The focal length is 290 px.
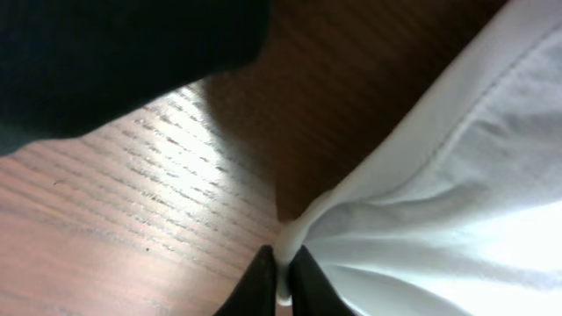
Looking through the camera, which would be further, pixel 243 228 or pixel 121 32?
pixel 243 228

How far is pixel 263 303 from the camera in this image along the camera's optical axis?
6.4cm

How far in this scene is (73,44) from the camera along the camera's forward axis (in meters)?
0.07

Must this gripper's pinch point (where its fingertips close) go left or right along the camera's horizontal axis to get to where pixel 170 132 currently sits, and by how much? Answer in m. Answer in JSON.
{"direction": "left", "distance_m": 0.034}

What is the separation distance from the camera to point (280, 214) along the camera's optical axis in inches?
4.28

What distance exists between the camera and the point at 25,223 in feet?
0.36

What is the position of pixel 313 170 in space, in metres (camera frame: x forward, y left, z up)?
(0.098, -0.010, -0.004)

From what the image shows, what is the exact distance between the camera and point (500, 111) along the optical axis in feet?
0.29

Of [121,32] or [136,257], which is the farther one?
[136,257]

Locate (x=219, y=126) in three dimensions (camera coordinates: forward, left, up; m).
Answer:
(0.089, 0.020, 0.010)

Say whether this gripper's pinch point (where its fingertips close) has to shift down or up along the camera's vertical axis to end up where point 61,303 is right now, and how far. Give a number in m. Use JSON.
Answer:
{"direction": "down", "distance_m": 0.036}

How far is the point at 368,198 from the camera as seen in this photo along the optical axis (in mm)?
105

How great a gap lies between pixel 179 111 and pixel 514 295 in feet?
0.56

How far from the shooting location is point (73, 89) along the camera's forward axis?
0.260 ft

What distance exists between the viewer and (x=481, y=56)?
0.08 m

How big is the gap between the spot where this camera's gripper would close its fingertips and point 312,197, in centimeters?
2.5

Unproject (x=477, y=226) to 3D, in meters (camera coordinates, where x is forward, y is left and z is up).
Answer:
(0.111, -0.076, -0.027)

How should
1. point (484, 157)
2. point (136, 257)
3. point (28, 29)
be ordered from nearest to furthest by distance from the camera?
point (28, 29) → point (484, 157) → point (136, 257)

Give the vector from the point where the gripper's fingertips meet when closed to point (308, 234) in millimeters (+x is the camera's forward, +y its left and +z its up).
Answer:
(16, -11, 4)

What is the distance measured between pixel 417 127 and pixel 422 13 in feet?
0.11

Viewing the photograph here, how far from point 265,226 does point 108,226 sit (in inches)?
2.42

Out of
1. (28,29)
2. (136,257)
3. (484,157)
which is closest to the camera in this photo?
(28,29)

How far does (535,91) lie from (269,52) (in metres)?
0.08

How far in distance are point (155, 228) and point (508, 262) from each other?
0.15m

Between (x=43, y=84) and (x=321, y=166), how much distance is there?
0.09m

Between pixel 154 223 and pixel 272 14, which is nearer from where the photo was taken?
pixel 272 14

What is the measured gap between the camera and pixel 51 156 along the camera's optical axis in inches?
3.68
